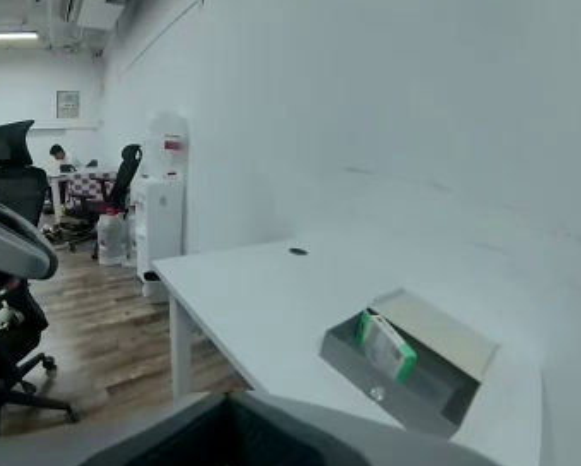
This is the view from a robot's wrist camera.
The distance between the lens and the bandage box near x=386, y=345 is 39.5 centimetres.
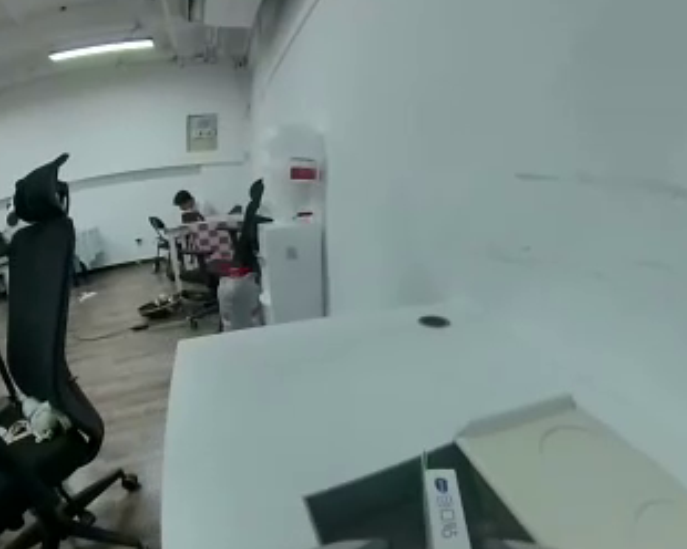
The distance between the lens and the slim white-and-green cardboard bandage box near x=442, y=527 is 14.5 centimetres.
